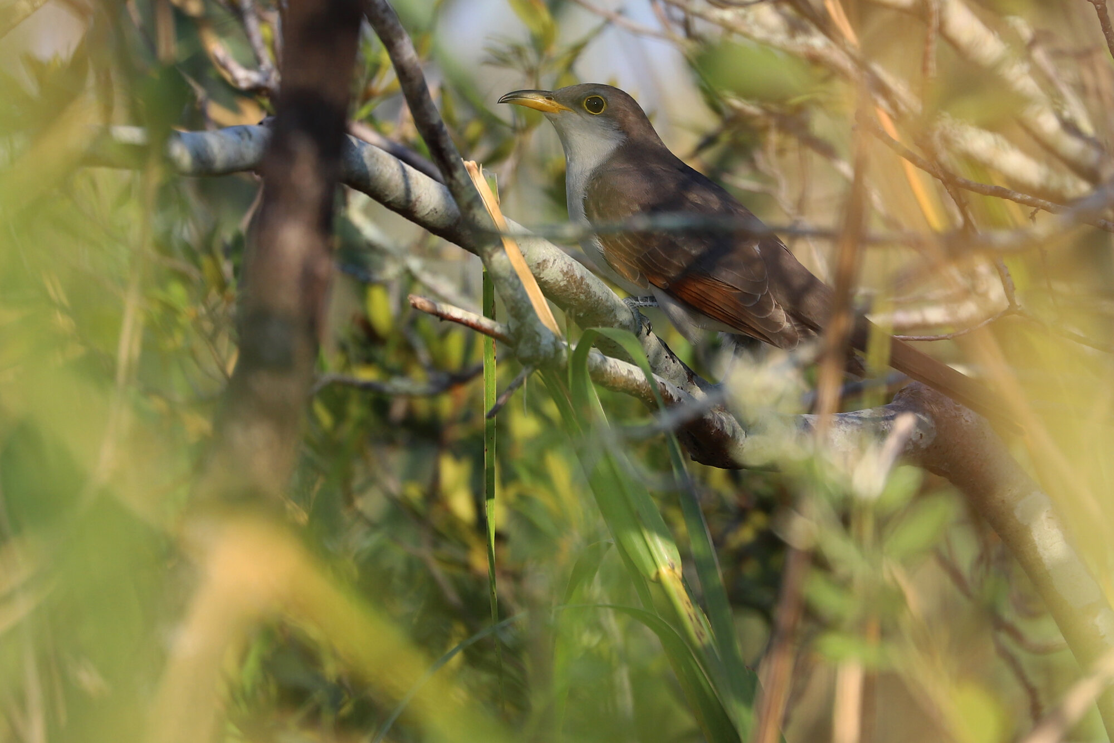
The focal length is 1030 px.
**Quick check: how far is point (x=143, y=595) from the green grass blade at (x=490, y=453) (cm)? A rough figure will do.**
17

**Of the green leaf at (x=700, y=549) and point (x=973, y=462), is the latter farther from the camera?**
yes

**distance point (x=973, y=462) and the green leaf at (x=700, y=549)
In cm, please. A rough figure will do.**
30

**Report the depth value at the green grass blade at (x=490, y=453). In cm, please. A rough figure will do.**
49

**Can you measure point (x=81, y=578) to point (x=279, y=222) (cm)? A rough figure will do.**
15

